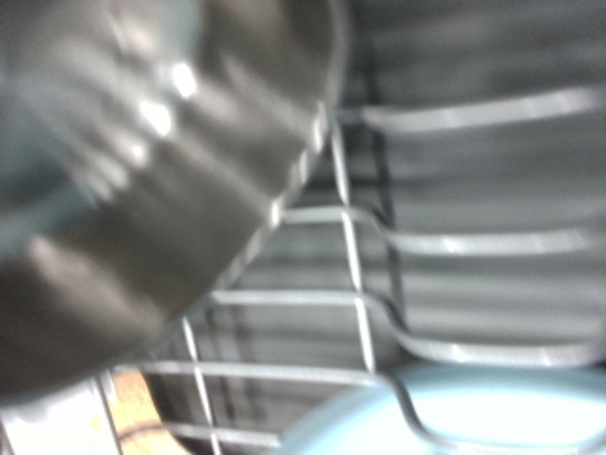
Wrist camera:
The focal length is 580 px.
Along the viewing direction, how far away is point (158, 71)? about 20 cm
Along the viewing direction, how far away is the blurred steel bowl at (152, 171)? about 20 cm
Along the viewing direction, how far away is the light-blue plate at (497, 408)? about 18 cm
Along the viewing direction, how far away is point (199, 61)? about 19 cm
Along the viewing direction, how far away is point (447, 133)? about 18 cm
